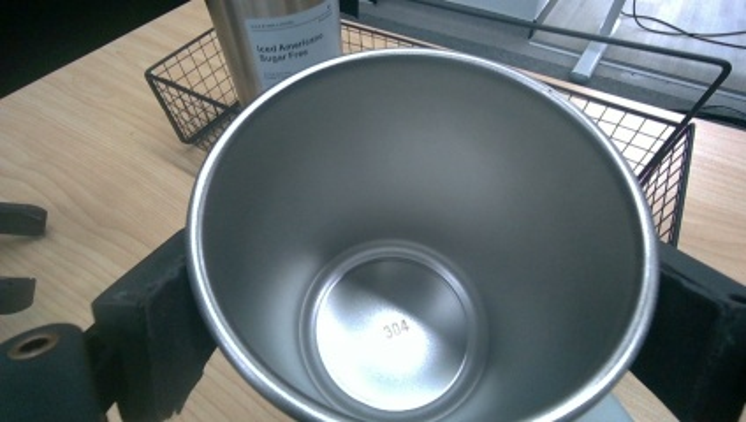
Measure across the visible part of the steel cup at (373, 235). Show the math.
True size ≈ 8.0 cm
Edge pixels: (187, 235), (655, 235)
Size in the image = 655 - 187 = 468 px
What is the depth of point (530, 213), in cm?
9.0
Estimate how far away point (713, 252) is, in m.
0.274
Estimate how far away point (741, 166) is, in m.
0.326
